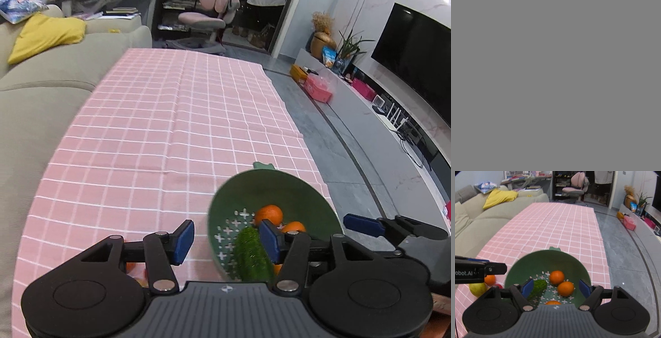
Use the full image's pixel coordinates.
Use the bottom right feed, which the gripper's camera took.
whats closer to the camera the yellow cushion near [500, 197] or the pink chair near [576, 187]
The yellow cushion.
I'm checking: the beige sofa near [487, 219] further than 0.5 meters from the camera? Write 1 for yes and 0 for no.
1
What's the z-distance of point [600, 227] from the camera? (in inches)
53.8 inches.
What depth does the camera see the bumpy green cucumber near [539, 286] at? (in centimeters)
22.4 centimeters.
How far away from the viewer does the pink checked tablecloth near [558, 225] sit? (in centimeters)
51.6 centimeters.
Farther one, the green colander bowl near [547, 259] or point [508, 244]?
Point [508, 244].
